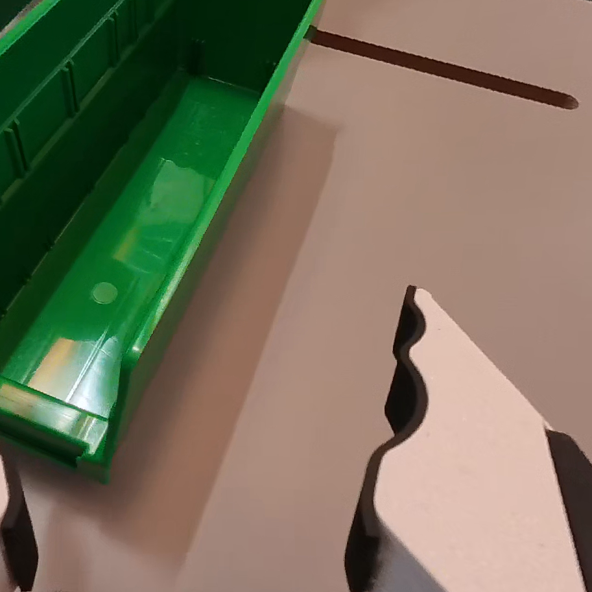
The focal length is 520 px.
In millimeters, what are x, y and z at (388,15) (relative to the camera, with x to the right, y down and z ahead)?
(66, -228, 465)

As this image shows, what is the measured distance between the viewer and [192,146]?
323mm

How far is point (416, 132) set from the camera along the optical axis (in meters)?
0.38

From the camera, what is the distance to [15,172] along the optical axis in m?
0.21

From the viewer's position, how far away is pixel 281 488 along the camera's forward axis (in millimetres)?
220

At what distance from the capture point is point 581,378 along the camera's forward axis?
0.30m

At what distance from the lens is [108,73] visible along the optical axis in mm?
263

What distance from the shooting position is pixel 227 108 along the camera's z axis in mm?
351

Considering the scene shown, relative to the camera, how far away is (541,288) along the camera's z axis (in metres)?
0.33

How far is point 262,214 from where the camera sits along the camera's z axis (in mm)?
307
